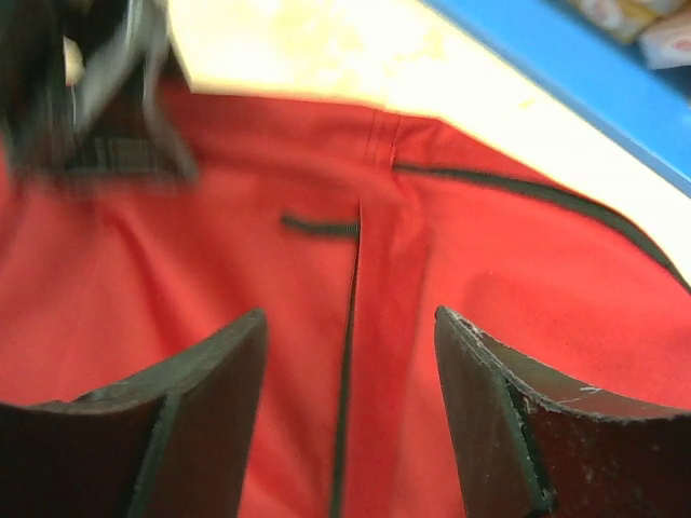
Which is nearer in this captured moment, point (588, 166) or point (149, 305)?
point (149, 305)

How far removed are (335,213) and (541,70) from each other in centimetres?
19.3

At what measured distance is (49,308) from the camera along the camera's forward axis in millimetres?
233

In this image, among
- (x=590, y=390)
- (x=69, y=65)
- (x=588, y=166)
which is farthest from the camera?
(x=588, y=166)

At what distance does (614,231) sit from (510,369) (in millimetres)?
200

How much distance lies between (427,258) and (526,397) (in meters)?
0.176

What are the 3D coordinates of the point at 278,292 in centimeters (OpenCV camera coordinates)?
(-4.1, 1.5, 22.9)

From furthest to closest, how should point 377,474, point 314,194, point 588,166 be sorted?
1. point 588,166
2. point 314,194
3. point 377,474

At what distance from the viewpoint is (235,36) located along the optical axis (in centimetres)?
30.6

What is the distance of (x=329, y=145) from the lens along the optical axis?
0.250 m

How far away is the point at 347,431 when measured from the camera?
219 millimetres

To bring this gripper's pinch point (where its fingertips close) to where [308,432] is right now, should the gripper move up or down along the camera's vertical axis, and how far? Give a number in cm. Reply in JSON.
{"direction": "down", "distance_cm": 6.6}

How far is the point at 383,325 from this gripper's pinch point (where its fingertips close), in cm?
8.8

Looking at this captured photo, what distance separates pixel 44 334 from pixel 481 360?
24.1 cm

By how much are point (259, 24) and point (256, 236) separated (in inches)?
6.99

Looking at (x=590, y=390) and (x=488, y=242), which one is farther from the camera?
(x=488, y=242)

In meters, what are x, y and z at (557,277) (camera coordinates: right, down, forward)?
(0.115, 0.007, 0.239)

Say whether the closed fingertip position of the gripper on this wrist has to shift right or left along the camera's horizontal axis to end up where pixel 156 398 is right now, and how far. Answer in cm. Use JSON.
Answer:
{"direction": "left", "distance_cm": 3.2}

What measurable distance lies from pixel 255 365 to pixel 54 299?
0.172 meters

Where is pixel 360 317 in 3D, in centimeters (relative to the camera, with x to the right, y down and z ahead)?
(0.3, 2.8, 23.3)

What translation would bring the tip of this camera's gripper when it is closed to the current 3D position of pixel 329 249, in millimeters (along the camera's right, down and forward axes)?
(-12, -27, 90)

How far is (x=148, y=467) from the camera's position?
0.209 feet

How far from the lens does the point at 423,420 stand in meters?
0.219

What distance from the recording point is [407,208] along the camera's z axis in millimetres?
242

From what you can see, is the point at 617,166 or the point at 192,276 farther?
the point at 617,166

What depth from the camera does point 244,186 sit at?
0.805ft

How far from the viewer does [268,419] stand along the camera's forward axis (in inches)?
8.22
